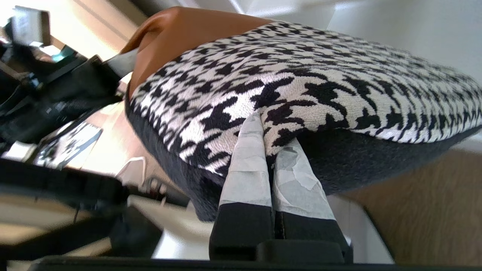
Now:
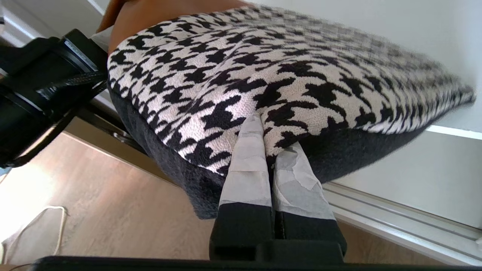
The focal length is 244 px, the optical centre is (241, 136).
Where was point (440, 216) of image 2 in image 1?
out of view
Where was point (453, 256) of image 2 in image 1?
out of view
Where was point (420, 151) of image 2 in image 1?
[472, 54]
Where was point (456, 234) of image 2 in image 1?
out of view
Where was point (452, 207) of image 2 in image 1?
out of view
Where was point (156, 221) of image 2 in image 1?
hidden
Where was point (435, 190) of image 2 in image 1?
out of view
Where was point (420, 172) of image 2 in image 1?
[471, 72]
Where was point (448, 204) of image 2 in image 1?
out of view
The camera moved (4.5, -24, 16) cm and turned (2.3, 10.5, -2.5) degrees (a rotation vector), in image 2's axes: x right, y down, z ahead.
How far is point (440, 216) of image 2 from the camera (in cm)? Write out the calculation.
In image 1: out of view, so can't triangulate
Estimated depth ≈ 63.8 cm
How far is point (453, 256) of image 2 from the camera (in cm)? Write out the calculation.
In image 1: out of view, so can't triangulate
Estimated depth ≈ 59.4 cm
